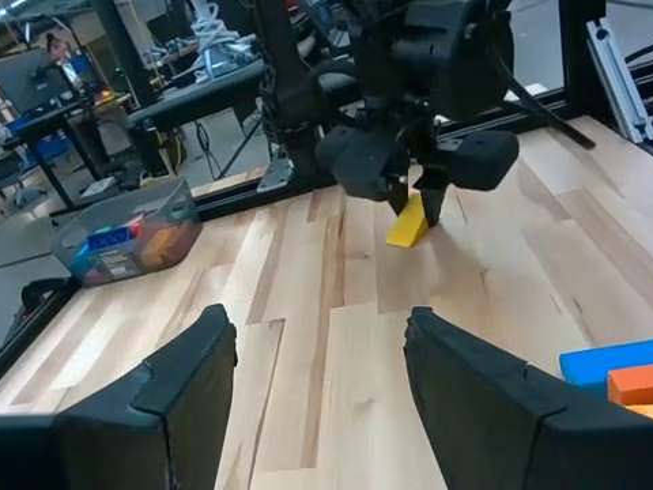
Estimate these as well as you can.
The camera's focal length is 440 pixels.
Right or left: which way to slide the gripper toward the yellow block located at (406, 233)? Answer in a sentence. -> From the hand's current position, the yellow block located at (406, 233) is to the right.
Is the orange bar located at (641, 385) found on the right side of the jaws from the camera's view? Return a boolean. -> True
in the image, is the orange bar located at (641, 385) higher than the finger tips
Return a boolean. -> False.
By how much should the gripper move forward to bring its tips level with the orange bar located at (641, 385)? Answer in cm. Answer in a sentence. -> Counting only the direction the gripper points, the orange bar located at (641, 385) is ahead of the jaw tips by 8.8 cm.
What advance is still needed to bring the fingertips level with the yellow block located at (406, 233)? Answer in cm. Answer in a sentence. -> Counting only the direction the gripper points, the yellow block located at (406, 233) is ahead of the jaw tips by 33.2 cm.
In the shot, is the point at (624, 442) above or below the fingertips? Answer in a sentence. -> The point at (624, 442) appears below the fingertips in the shot.
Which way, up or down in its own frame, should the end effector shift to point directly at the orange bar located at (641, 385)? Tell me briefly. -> Go down.
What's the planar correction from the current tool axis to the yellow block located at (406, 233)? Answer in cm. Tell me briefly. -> Move 11.5 cm to the right and 8.3 cm down.
